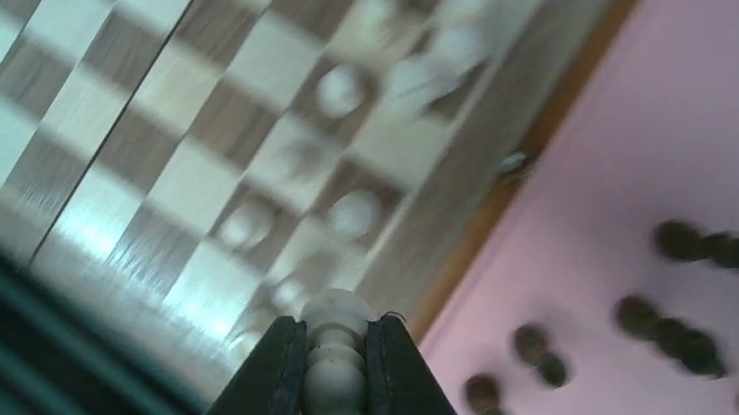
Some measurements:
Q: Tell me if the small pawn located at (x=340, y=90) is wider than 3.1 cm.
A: No.
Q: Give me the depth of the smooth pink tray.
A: Somewhere near 21.8 cm.
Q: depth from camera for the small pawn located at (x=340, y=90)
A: Its depth is about 20.7 cm.
